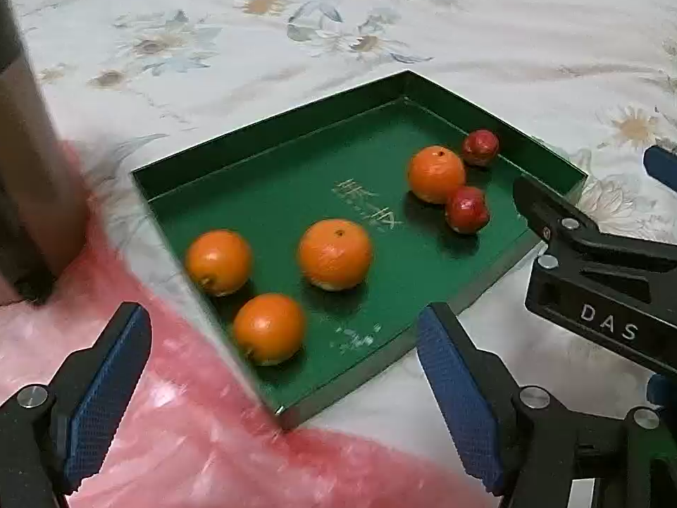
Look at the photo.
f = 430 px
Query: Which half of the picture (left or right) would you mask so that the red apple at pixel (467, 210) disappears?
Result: Right.
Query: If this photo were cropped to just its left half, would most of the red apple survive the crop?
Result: No.
